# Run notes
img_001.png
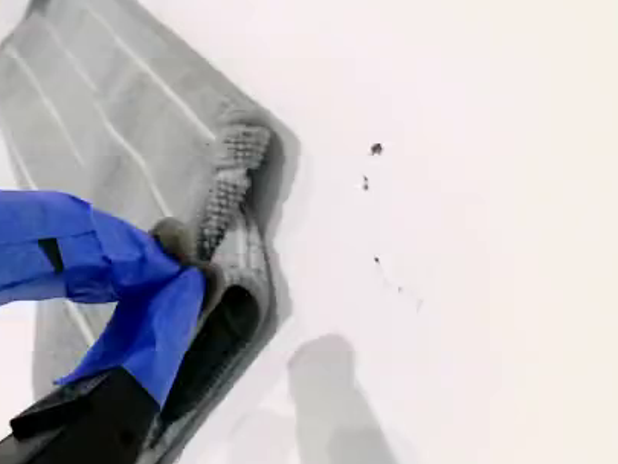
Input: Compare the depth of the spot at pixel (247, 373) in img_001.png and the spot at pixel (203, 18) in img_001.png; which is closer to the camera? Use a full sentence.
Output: When the spot at pixel (247, 373) in img_001.png and the spot at pixel (203, 18) in img_001.png are compared by distance to the camera, the closer is the spot at pixel (247, 373) in img_001.png.
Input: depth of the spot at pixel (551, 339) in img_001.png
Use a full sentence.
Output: In camera coordinates, the spot at pixel (551, 339) in img_001.png has a depth of 11.9 cm.
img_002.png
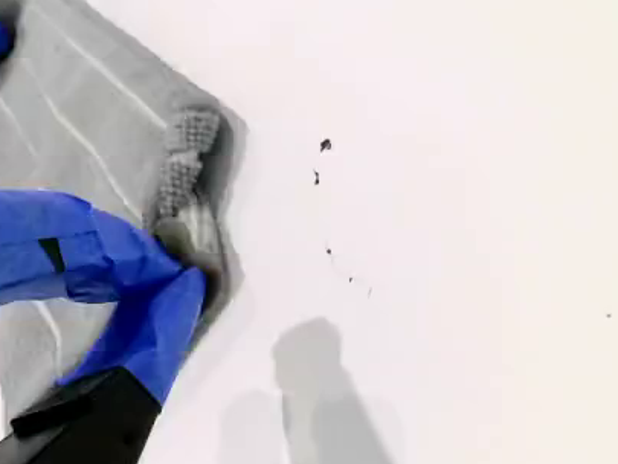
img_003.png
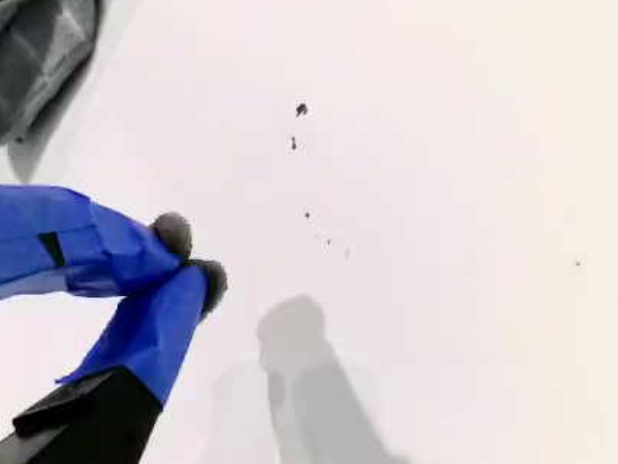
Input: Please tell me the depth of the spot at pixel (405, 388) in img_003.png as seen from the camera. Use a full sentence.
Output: The spot at pixel (405, 388) in img_003.png is at a depth of 13.0 cm.
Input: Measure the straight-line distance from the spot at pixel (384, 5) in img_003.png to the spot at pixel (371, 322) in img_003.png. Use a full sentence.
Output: The spot at pixel (384, 5) in img_003.png and the spot at pixel (371, 322) in img_003.png are 6.9 cm apart.
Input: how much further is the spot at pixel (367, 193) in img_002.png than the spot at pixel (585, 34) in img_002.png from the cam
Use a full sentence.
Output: The spot at pixel (367, 193) in img_002.png sits deeper in the scene than the spot at pixel (585, 34) in img_002.png, by 2.5 cm.
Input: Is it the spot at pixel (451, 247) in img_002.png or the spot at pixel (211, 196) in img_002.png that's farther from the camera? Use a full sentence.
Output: Between the spot at pixel (451, 247) in img_002.png and the spot at pixel (211, 196) in img_002.png, the one lying at greater depth is the spot at pixel (211, 196) in img_002.png.
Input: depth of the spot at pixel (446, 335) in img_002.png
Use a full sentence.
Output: The estimated depth of the spot at pixel (446, 335) in img_002.png from the camera is 13.1 cm.
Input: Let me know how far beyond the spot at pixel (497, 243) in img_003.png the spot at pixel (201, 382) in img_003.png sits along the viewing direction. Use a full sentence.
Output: Seen from the camera, the spot at pixel (201, 382) in img_003.png lies further off than the spot at pixel (497, 243) in img_003.png by about 4.3 cm.
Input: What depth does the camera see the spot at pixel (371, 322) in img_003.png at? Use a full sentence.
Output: Looking through the camera, the spot at pixel (371, 322) in img_003.png is about 13.8 cm away.
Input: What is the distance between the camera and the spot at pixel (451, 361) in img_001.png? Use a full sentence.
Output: The distance between the lens and the spot at pixel (451, 361) in img_001.png is 13.1 cm.
